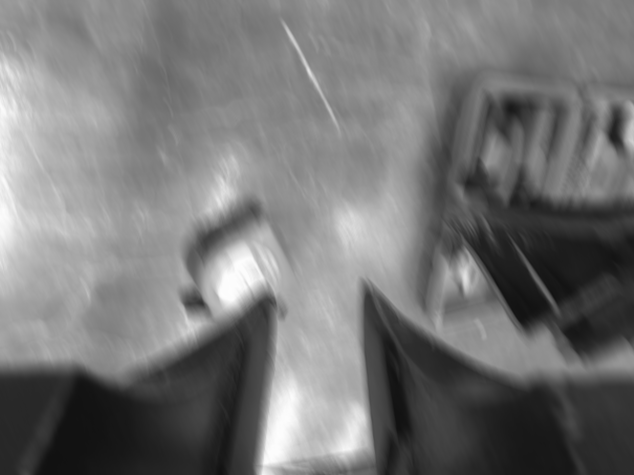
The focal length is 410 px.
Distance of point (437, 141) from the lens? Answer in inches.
Approx. 12.3 inches.

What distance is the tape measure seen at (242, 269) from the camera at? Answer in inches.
Approx. 9.7 inches.

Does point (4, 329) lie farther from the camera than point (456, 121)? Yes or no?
No.

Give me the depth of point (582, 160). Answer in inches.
Approx. 14.7 inches.

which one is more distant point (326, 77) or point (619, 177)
Point (619, 177).

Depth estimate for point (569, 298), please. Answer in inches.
Approx. 7.7 inches.

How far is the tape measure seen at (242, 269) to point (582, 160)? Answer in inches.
Approx. 12.9 inches.

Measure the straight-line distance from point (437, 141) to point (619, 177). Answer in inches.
Approx. 11.1 inches.

